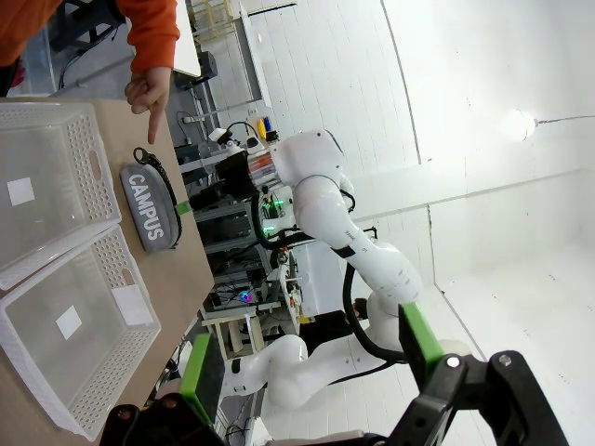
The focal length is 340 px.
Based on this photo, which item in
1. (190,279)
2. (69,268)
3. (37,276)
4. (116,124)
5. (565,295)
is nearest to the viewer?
(37,276)

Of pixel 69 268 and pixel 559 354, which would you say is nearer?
pixel 69 268

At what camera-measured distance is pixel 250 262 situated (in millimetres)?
2872

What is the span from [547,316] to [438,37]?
3357 millimetres

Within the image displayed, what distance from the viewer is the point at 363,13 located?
127.60 inches

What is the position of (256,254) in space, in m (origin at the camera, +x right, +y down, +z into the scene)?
(-0.360, 0.223, 2.865)

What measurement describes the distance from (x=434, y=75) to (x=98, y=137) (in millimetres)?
3829

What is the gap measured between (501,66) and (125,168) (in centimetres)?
424.6

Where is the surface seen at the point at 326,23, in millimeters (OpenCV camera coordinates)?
(321, -2303, 3317)

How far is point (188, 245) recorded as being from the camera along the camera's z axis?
3.089ft

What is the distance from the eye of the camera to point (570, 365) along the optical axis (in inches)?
84.84

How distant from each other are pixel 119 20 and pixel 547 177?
4.798 meters

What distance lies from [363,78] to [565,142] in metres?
2.899

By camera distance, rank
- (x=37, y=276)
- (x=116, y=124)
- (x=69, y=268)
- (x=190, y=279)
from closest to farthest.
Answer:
(x=37, y=276) → (x=69, y=268) → (x=116, y=124) → (x=190, y=279)

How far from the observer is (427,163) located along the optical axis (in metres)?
3.734

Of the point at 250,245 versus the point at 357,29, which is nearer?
the point at 250,245

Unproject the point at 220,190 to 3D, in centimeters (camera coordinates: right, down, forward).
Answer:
(-15.1, -7.4, 64.6)

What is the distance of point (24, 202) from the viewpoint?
1.229 ft

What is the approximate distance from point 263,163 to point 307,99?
327.9cm

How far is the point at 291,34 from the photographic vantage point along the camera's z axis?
3387 mm

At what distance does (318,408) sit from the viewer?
2.794 metres

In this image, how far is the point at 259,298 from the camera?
2855mm

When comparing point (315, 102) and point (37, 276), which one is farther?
point (315, 102)
